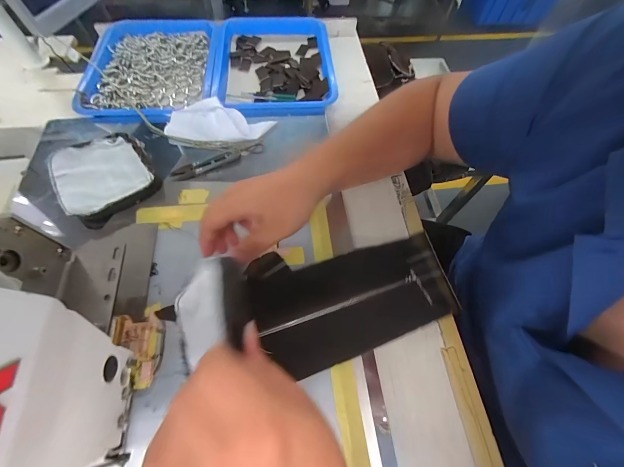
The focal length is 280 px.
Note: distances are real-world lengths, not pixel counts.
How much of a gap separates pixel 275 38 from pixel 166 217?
0.47 m

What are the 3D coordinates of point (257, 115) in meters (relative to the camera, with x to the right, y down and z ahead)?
(-0.093, -0.201, 0.477)

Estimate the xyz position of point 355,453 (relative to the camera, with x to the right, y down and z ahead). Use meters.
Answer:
(0.040, 0.205, 0.263)

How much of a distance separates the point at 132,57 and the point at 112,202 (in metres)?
0.36

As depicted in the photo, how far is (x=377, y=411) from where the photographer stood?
0.29m

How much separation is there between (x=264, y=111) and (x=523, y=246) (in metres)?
0.42

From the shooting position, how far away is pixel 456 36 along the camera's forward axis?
6.495 ft

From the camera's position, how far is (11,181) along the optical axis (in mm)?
416

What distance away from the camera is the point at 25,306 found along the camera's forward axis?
135mm

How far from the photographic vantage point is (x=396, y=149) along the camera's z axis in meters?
0.37

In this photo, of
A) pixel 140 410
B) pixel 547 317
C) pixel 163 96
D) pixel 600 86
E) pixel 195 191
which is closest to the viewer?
pixel 600 86

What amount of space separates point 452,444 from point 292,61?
0.66m

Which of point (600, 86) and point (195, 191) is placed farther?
point (195, 191)

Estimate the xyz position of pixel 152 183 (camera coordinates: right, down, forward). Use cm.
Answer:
(-22.0, -6.9, 38.8)

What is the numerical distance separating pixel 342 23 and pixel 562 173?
591mm

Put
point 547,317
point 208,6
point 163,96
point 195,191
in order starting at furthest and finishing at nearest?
point 208,6 → point 163,96 → point 195,191 → point 547,317

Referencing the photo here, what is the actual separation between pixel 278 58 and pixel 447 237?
1.619 feet

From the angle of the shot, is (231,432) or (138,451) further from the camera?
(138,451)

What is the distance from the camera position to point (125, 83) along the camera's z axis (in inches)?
20.31

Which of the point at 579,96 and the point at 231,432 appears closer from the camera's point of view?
the point at 231,432

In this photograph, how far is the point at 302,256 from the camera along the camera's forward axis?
363mm

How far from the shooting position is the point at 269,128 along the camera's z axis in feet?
1.52

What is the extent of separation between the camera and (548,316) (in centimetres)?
25.5
